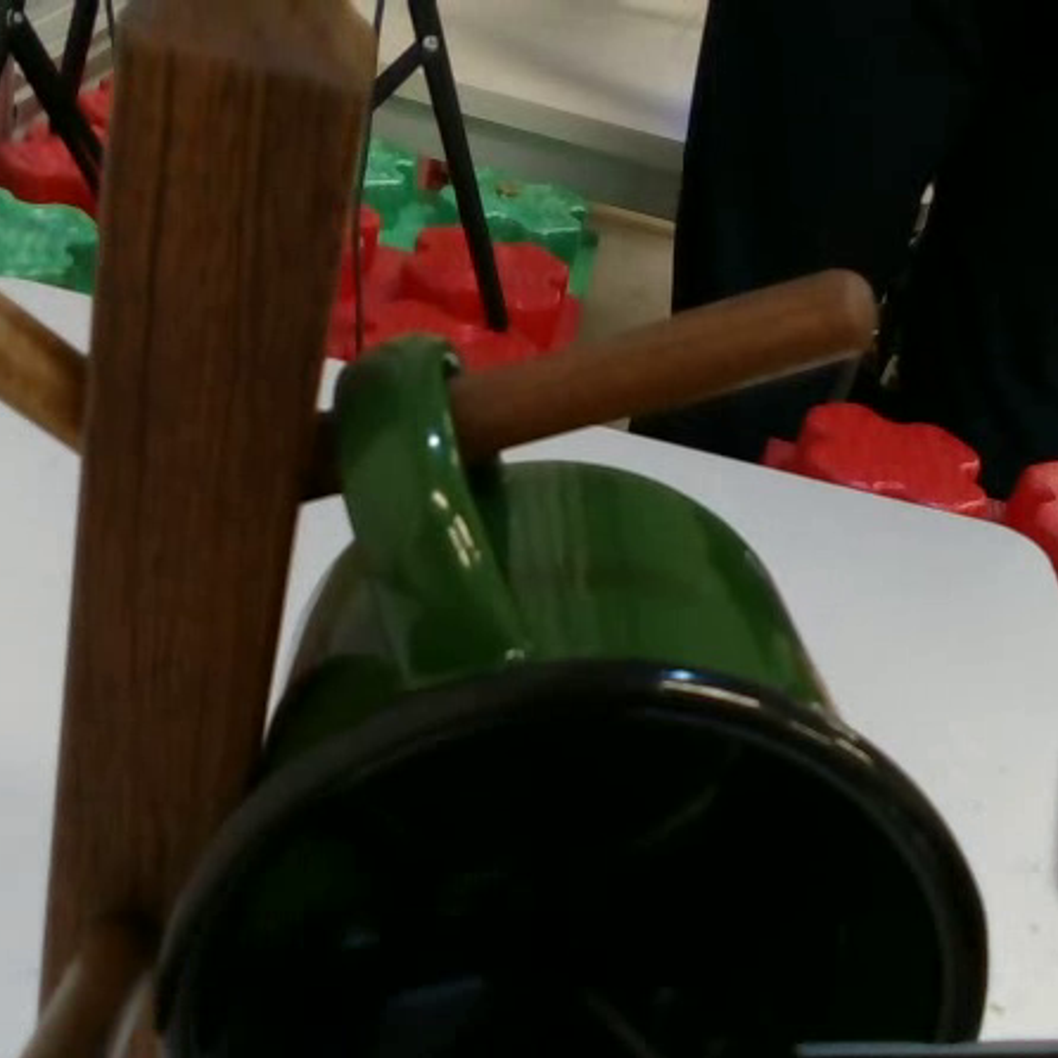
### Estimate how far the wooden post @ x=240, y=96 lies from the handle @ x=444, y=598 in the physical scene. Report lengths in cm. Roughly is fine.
~5 centimeters

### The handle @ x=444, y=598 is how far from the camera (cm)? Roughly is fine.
~15 centimeters

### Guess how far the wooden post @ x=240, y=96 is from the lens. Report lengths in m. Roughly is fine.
~0.13 meters

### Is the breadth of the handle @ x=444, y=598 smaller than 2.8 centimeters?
yes

